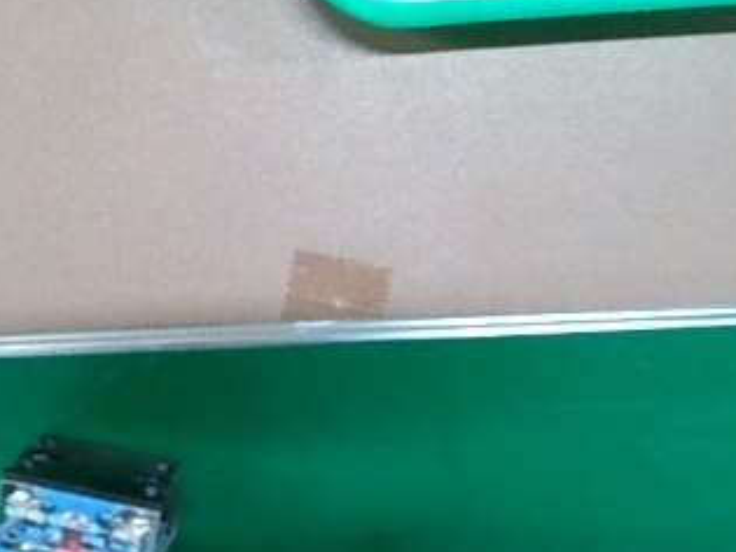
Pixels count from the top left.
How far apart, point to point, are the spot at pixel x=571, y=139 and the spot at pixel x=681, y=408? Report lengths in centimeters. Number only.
9.4
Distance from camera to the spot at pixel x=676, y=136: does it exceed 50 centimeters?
Nope.
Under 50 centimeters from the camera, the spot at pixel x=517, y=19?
Yep.
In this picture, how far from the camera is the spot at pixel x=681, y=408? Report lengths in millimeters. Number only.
202
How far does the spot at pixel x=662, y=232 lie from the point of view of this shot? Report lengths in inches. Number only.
10.6
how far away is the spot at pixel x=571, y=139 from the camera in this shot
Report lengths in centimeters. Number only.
26.6
